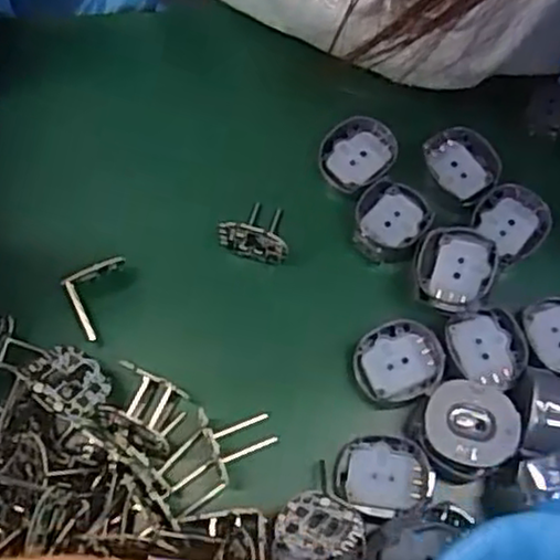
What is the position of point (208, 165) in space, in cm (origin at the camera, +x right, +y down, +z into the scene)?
(-3.1, -5.0, 33.0)

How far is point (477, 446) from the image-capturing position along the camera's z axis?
0.764 feet

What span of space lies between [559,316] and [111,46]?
8.34 inches

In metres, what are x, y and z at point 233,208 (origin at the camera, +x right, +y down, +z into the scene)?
(-0.019, -0.031, 0.325)

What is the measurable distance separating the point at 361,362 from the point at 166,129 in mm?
143

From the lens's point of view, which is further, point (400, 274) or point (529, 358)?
point (400, 274)

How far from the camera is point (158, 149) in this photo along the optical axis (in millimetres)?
333

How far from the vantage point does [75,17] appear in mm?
325

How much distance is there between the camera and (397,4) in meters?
0.234

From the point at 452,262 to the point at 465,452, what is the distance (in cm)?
6.1

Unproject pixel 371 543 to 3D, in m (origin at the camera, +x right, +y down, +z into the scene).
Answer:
(0.026, 0.075, 0.225)

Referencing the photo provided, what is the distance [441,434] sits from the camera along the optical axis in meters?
0.232

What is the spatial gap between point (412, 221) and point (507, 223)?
0.034 metres

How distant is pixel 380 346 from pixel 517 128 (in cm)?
10.5

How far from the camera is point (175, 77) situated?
1.079ft

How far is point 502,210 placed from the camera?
27.3cm

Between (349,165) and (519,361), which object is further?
(349,165)

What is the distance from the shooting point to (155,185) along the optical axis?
0.331 m

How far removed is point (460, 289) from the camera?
0.821 feet
